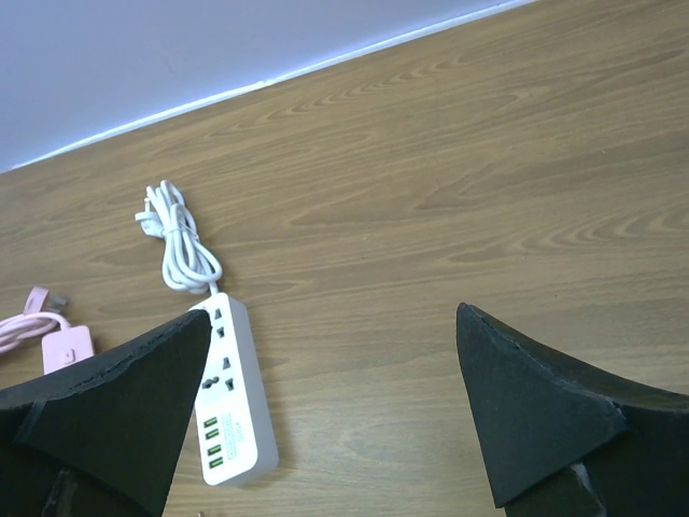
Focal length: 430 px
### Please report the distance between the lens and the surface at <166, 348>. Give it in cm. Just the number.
11

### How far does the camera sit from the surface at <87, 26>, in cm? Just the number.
54

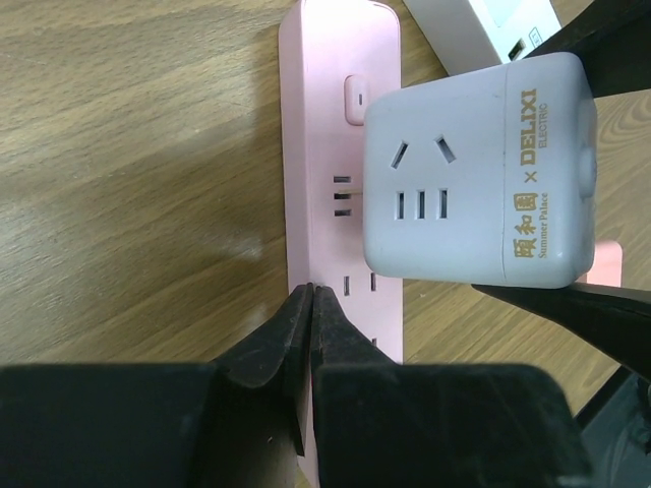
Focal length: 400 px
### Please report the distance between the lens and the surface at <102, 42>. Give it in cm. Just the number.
13

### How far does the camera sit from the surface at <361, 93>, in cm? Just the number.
15

